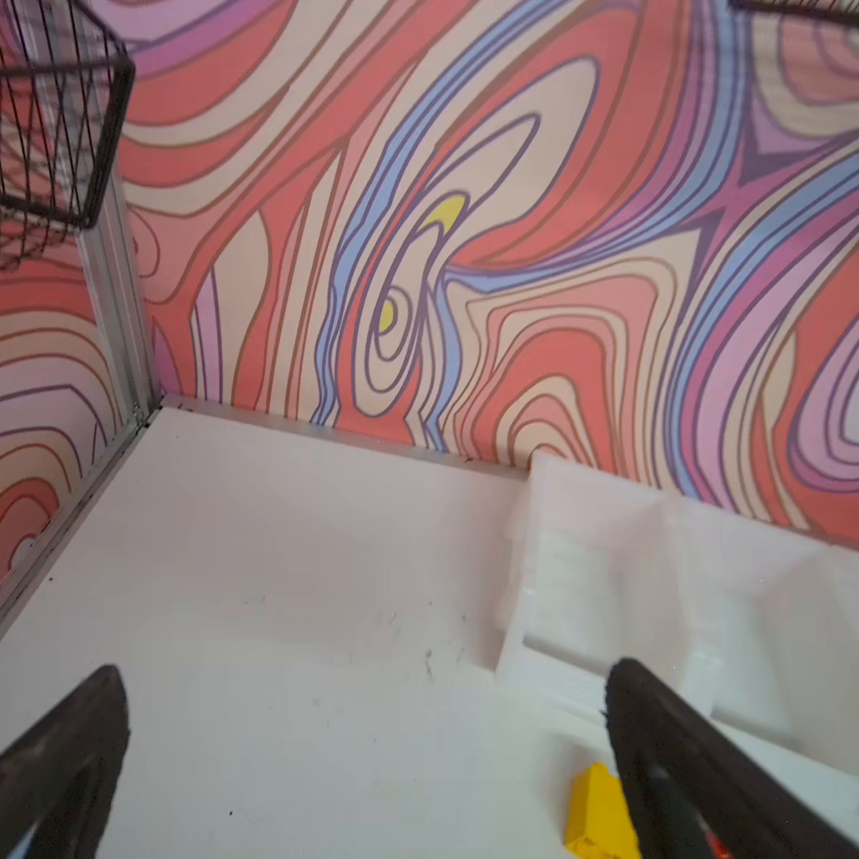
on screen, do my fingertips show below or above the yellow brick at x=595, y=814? In the image, the fingertips are above the yellow brick at x=595, y=814.
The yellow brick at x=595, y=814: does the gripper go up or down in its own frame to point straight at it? Move down.
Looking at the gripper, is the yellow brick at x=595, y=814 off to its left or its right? It's right for the yellow brick at x=595, y=814.
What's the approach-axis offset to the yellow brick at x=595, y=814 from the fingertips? It's 0.094 metres.
